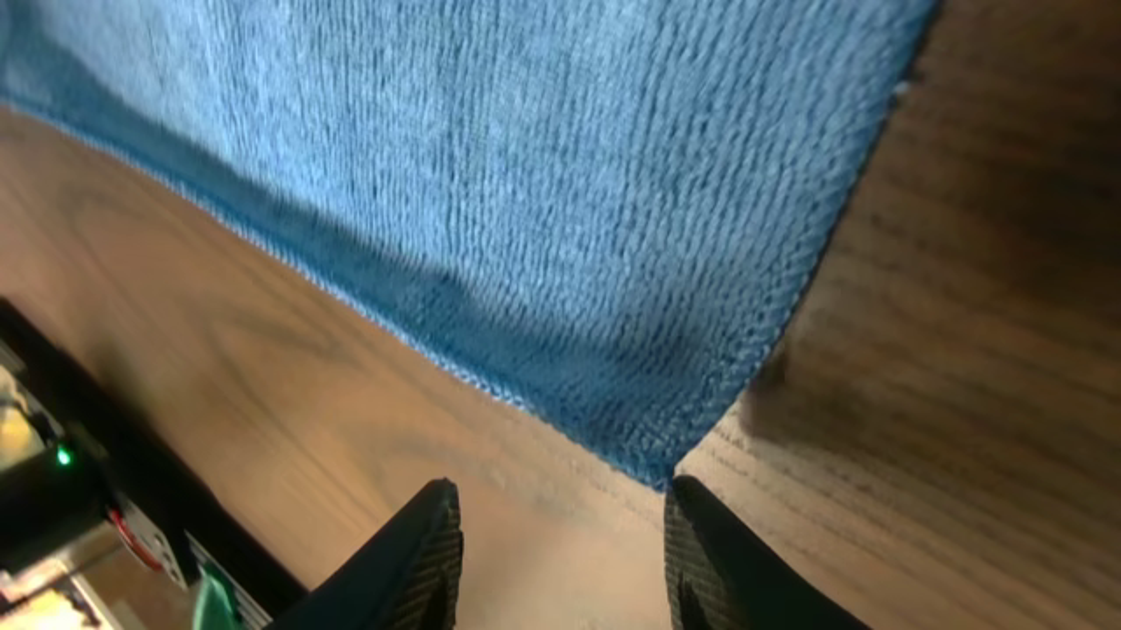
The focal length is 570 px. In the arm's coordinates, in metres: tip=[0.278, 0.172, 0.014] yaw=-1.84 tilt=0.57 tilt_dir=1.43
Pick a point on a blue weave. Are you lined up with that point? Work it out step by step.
Blue weave: at (550, 174)
Going straight down, the gripper lands at: (631, 426)
Offset right in the picture ≈ -0.016 m
Offset up in the picture ≈ 0.051 m
Picture right, in the arm's axes = (cos(yaw), sin(yaw)) = (cos(-1.84), sin(-1.84)) = (-0.266, -0.964)
Picture up, in the arm's axes = (-sin(yaw), cos(yaw)) = (0.964, -0.266)
Move = offset right × picture right + offset up × picture up = -0.016 × (-0.266, -0.964) + 0.051 × (0.964, -0.266) = (0.053, 0.002) m
Goal = tip + move = (0.278, 0.172) + (0.053, 0.002) = (0.331, 0.174) m
Distance to move = √(0.053² + 0.002²) = 0.053 m
Lined up (within 0.02 m)? 0.053 ≥ 0.02, so no
